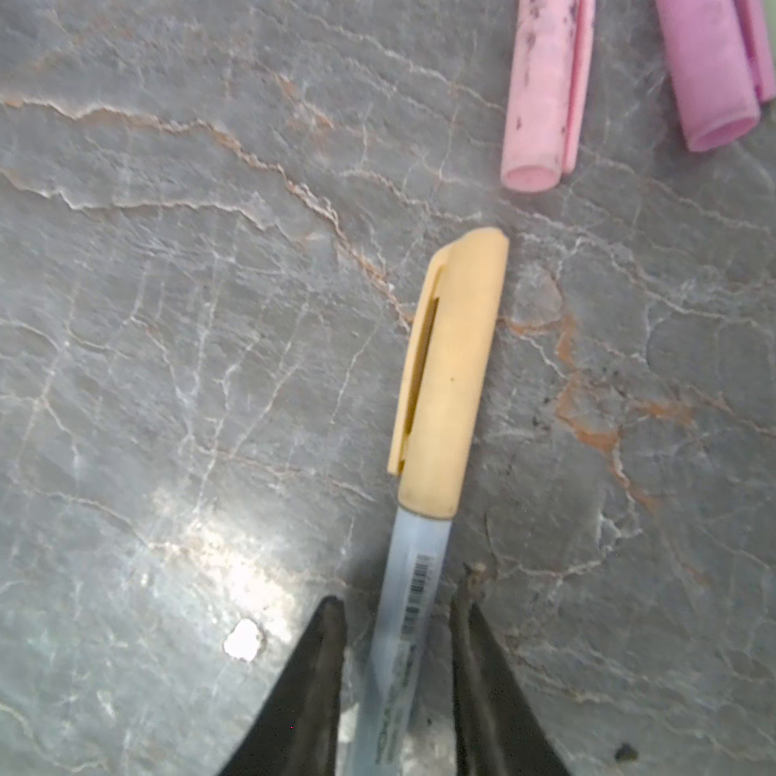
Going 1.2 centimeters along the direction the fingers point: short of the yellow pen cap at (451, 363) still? Yes
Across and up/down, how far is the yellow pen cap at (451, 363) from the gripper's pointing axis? 1.3 centimeters right; 4.8 centimeters up
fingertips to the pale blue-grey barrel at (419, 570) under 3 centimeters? Yes
